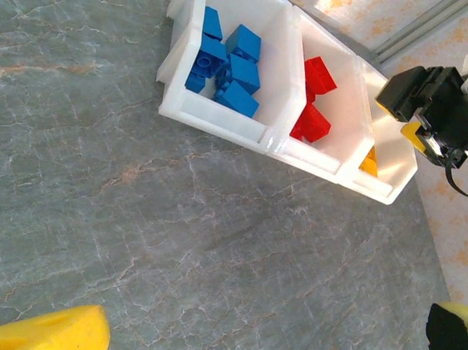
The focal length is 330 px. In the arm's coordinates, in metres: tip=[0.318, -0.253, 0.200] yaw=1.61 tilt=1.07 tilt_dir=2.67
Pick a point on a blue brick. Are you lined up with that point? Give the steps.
Blue brick: pixel (243, 43)
Spot straight below the gripper: (88, 335)
Error right in the picture ≈ 0.092 m
Error up in the picture ≈ 0.312 m
Picture right, in the arm's axes = (cos(yaw), sin(yaw)) = (cos(1.61), sin(1.61)) = (-0.039, 0.999)
Picture up, in the arm's axes = (-sin(yaw), cos(yaw)) = (-0.999, -0.039)
Move = error right × picture right + error up × picture up = 0.092 × (-0.039, 0.999) + 0.312 × (-0.999, -0.039) = (-0.315, 0.080) m
New position = tip + move = (0.318, -0.253) + (-0.315, 0.080) = (0.003, -0.173) m
Length of the move = √((-0.315)² + 0.080²) = 0.325 m
Lined up (within 0.02 m)? 0.325 ≥ 0.02, so no
